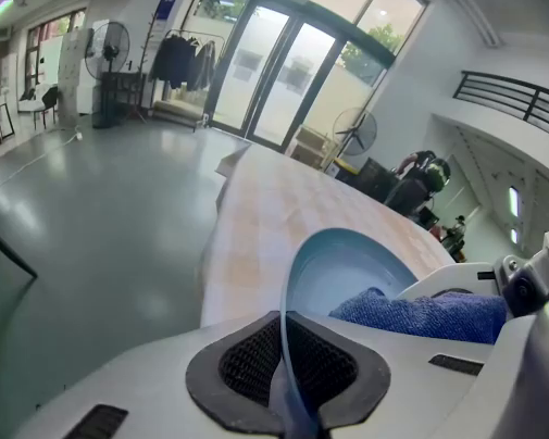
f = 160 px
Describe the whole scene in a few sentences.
A gripper holds the edge of a light blue plate beside a table with a pale checked covering, and a dark blue cloth is bunched against the plate. The view is tilted, showing a large room with a smooth grey-green floor, glass doors, standing fans and clothes hanging on a rack. Dark-clad figures or equipment can be seen farther back on the right.
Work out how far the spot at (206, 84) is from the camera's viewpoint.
The depth is 2126 millimeters.
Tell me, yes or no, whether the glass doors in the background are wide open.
No, they're closed.
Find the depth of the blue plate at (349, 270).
159 millimeters.
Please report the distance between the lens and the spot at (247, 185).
265 millimeters, roughly.
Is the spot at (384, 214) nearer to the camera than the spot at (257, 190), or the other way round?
The spot at (257, 190), I think.
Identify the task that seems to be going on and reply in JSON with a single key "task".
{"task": "wiping a plate with a cloth"}
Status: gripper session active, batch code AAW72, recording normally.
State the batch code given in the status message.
The batch code is AAW72.
